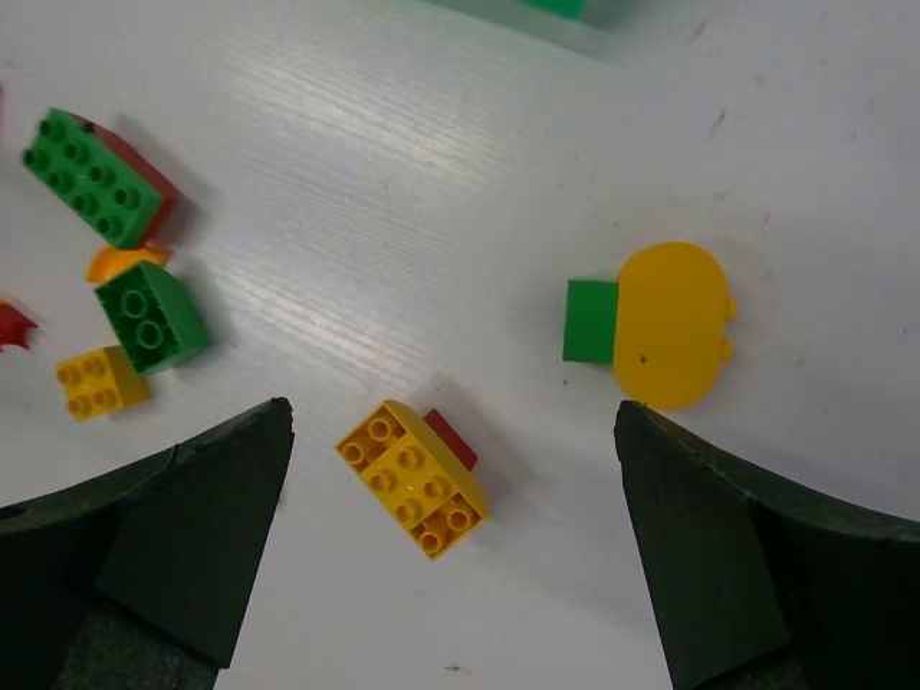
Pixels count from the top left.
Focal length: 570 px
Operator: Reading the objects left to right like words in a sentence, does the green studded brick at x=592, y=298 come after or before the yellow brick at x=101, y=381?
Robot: after
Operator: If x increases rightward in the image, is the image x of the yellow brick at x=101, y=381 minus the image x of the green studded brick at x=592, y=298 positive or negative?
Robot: negative
